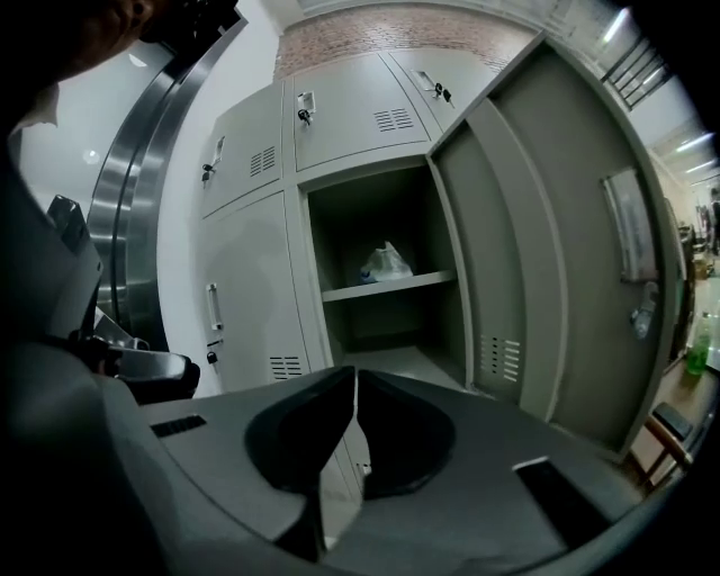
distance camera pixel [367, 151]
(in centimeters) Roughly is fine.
26 centimeters
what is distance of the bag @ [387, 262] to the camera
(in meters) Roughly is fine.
0.37 meters
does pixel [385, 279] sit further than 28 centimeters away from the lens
yes
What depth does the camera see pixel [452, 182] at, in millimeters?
228 millimeters
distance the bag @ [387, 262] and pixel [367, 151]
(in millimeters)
227 millimeters
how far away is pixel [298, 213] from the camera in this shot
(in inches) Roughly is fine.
11 inches
